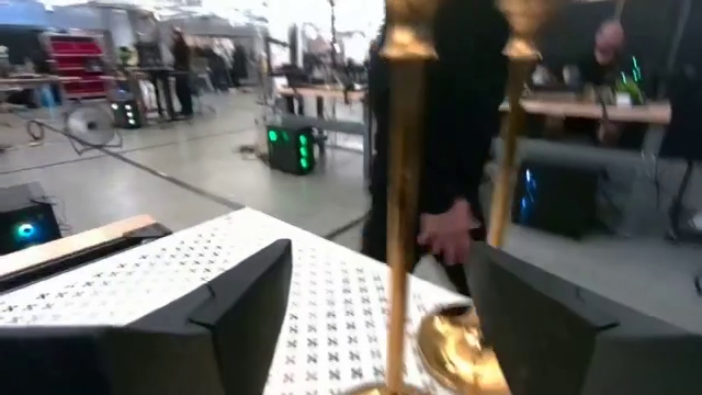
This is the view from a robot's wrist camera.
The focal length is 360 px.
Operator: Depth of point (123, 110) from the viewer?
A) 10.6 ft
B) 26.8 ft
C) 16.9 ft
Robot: C) 16.9 ft
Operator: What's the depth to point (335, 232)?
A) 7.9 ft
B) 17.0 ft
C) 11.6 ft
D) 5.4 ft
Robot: A) 7.9 ft
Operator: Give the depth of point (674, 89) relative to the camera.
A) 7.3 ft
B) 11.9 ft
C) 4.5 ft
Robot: A) 7.3 ft
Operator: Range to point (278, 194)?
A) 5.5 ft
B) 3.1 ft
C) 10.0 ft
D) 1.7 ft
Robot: C) 10.0 ft
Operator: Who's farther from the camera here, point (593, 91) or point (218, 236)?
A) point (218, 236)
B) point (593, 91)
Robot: B) point (593, 91)
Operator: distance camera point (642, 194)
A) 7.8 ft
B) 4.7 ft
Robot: A) 7.8 ft
